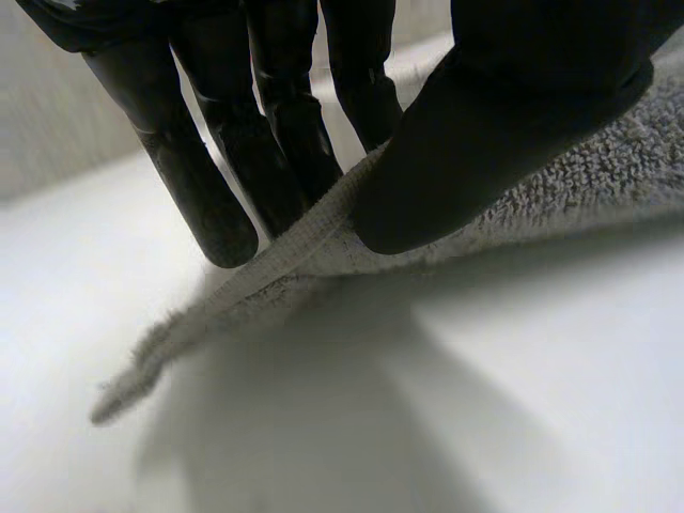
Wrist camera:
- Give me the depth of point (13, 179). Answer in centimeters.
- 54.5cm
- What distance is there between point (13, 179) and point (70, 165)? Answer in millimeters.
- 68mm
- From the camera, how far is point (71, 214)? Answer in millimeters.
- 432mm
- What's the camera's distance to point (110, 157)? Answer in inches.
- 23.0in
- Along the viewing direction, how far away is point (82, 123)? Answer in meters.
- 0.554m
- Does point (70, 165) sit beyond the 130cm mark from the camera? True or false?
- false
